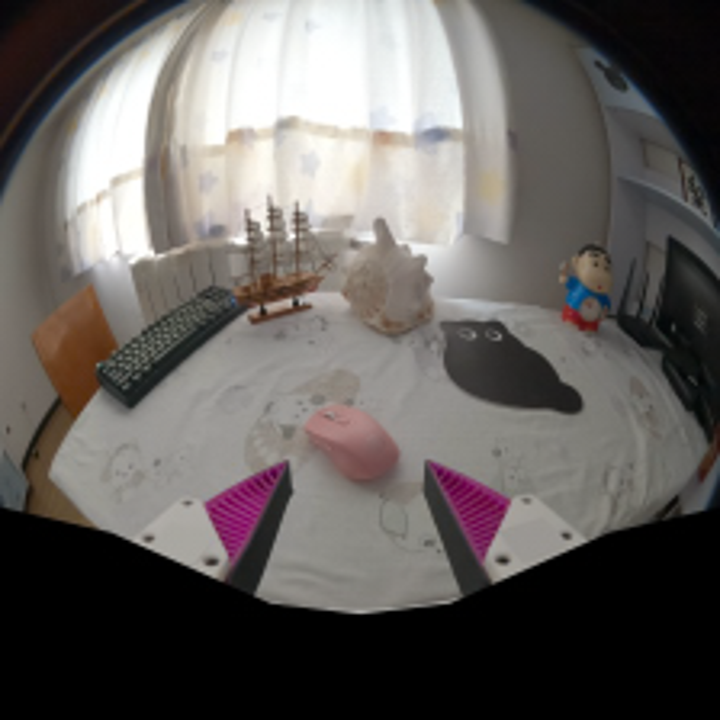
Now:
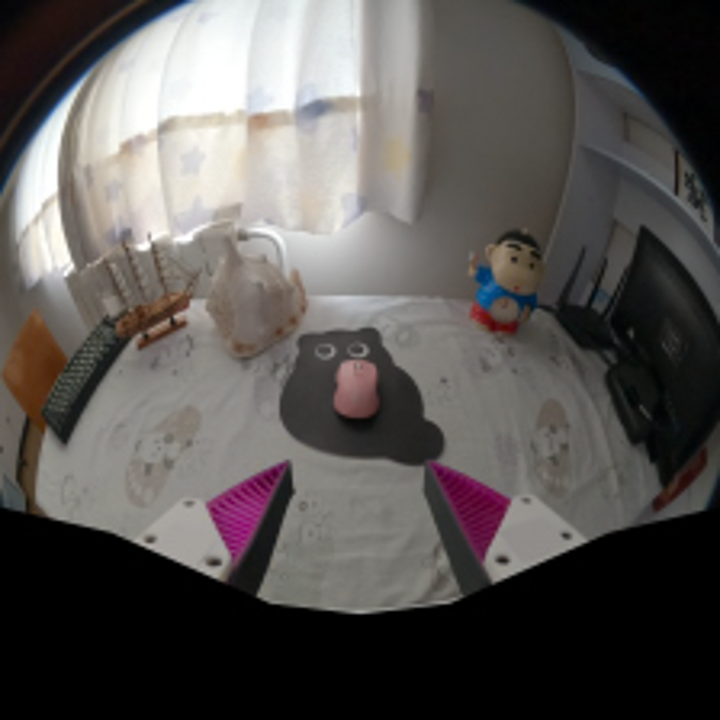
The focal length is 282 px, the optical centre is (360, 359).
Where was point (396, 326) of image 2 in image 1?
[513, 322]
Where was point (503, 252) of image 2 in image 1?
[586, 259]
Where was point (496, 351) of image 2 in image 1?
[590, 342]
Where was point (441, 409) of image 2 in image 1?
[569, 377]
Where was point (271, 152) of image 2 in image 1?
[393, 167]
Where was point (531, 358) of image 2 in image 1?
[612, 349]
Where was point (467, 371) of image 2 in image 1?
[576, 354]
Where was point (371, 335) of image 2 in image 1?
[498, 326]
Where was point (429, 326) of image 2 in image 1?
[537, 323]
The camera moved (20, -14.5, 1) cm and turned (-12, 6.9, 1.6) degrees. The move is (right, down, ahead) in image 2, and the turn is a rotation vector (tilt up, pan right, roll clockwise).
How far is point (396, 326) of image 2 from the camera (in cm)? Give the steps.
In image 1: (513, 322)
Lens distortion: too large to triangulate
Estimated depth ~ 55.6 cm
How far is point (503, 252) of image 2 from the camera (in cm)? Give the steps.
In image 1: (586, 259)
Lens distortion: too large to triangulate
Estimated depth ~ 45.4 cm
